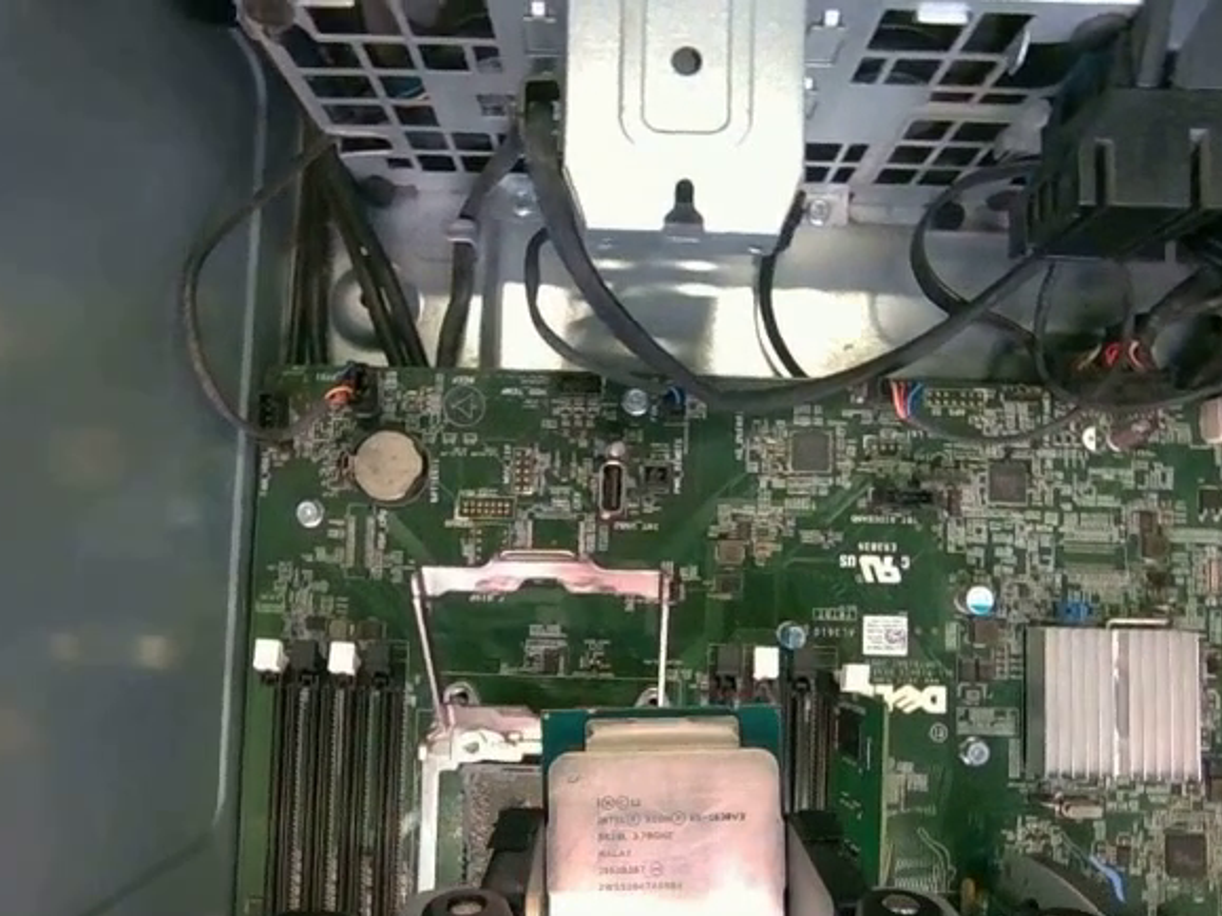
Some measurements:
From the image, the width of the finned silver heatsink is estimated at 49 millimetres.
The camera sees the finned silver heatsink at a depth of 230 millimetres.
